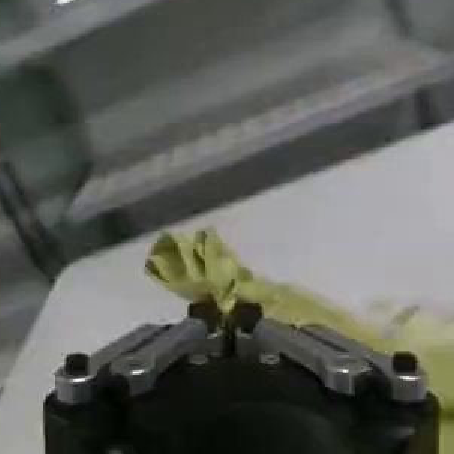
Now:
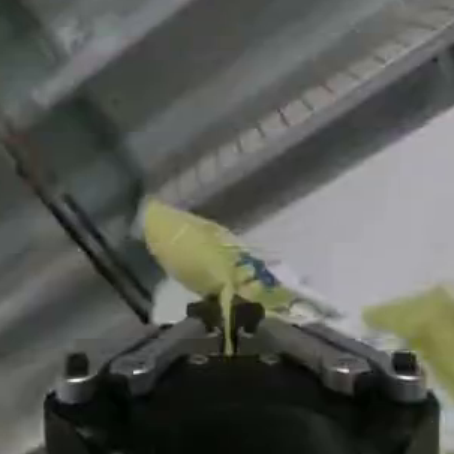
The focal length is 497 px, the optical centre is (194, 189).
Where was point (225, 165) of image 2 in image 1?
[176, 165]
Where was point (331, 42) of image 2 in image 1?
[304, 67]
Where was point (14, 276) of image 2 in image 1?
out of view
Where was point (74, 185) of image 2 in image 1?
[17, 155]
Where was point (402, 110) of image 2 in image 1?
[358, 146]
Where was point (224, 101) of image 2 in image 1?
[189, 101]
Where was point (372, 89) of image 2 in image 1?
[328, 119]
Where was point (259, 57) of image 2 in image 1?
[232, 66]
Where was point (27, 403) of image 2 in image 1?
out of view
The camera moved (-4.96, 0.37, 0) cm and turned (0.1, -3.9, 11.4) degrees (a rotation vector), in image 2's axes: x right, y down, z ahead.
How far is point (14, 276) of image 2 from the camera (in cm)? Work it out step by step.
In image 1: out of view, so can't triangulate
Depth by eye ≈ 136.3 cm
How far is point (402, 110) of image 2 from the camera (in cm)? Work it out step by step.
In image 1: (358, 146)
Lens distortion: small
Without the rotation = (358, 146) rotated by (-0.1, 3.9, -11.4) degrees = (384, 110)
Parallax in x = 384 - 402 = -18 px
Pixels from centre = 384 - 194 = 190 px
Depth = (focal length * move right - pixels from centre * move ahead) / parallax = (497 * (-4.96) - 190 * 0) / (-18) = (-2465.12 - 0) / (-18) = -2465.12 / (-18) = 137.0 cm
